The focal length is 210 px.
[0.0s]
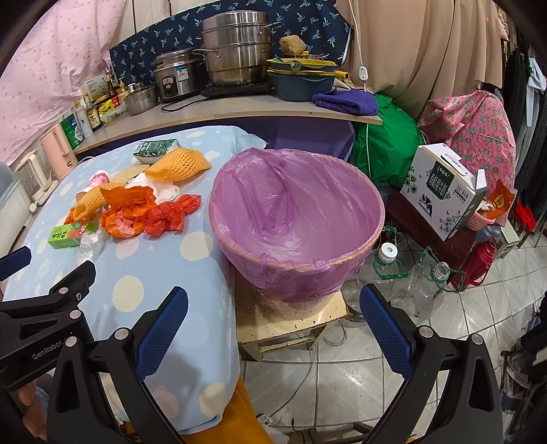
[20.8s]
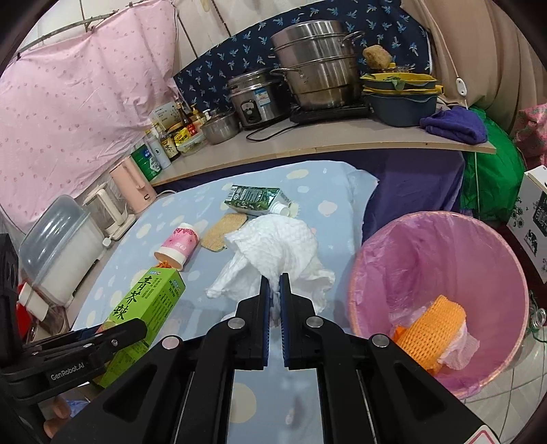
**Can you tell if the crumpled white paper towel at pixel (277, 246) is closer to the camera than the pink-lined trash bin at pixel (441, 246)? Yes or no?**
Yes

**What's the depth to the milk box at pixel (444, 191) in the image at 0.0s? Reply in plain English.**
The camera is separated from the milk box at pixel (444, 191) in the image at 0.0s by 51.3 centimetres.

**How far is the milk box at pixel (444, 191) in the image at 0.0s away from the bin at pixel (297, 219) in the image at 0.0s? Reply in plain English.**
The bin at pixel (297, 219) in the image at 0.0s lies at a distance from the milk box at pixel (444, 191) in the image at 0.0s of about 51.0 centimetres.

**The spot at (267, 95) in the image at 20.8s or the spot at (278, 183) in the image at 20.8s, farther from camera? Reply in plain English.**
Looking at the spot at (267, 95) in the image at 20.8s and the spot at (278, 183) in the image at 20.8s, the one further back is the spot at (267, 95) in the image at 20.8s.

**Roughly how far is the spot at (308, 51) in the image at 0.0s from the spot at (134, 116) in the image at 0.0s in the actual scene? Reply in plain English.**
A string stretched from the spot at (308, 51) in the image at 0.0s to the spot at (134, 116) in the image at 0.0s would measure 87.5 centimetres.

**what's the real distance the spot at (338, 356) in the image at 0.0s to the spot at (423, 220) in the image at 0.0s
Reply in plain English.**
In the real scene, the spot at (338, 356) in the image at 0.0s and the spot at (423, 220) in the image at 0.0s are separated by 65.1 centimetres, point to point.

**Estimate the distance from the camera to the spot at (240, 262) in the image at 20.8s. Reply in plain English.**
The photo places the spot at (240, 262) in the image at 20.8s at a depth of 13.0 centimetres.

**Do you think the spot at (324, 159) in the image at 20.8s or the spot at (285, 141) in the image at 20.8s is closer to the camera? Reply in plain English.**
The nearer to the camera, of the spot at (324, 159) in the image at 20.8s and the spot at (285, 141) in the image at 20.8s, is the spot at (324, 159) in the image at 20.8s.

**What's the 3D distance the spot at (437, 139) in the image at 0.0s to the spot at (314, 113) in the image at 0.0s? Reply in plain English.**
The actual distance between the spot at (437, 139) in the image at 0.0s and the spot at (314, 113) in the image at 0.0s is close to 68.5 centimetres.

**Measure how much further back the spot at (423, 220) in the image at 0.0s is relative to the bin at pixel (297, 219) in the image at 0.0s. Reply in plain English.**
Depth-wise, the spot at (423, 220) in the image at 0.0s exceeds the bin at pixel (297, 219) in the image at 0.0s by 17.0 centimetres.

